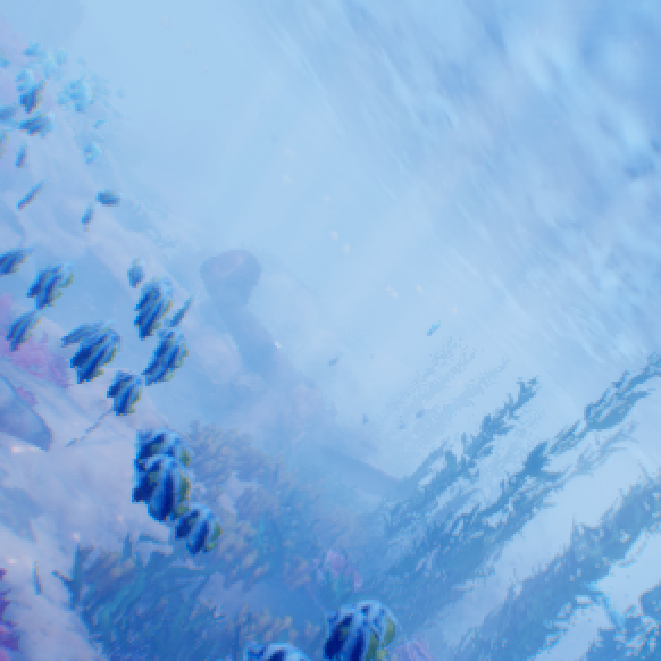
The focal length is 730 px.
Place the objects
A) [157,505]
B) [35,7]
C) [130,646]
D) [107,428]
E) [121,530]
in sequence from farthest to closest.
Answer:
[35,7]
[107,428]
[121,530]
[130,646]
[157,505]

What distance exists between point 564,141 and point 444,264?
3977cm

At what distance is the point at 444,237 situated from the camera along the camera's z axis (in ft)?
166

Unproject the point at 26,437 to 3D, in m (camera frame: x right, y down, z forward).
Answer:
(-4.38, 1.65, 11.75)

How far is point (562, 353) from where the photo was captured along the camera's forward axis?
1774 inches

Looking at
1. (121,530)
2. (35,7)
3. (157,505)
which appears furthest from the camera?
(35,7)

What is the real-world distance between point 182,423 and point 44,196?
8517 millimetres

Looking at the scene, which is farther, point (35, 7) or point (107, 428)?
point (35, 7)

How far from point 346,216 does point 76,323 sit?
155 feet

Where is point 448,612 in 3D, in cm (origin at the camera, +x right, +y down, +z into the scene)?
(377, 888, 2201)

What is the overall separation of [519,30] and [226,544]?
1423 centimetres

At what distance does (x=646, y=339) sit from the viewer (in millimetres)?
27708

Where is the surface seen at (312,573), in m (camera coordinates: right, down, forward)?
(-0.25, 4.46, 13.27)

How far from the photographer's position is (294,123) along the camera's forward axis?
7609 cm

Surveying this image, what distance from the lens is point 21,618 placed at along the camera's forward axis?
8.55 m

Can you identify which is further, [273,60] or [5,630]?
[273,60]

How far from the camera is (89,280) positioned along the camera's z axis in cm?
2616

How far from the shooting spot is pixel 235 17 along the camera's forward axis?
5690 cm

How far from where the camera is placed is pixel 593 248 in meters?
25.3

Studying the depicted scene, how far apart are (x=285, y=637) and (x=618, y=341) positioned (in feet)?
83.2

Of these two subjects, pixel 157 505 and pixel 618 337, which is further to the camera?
pixel 618 337

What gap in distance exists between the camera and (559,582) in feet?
42.1

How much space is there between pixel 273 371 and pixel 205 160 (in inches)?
1156
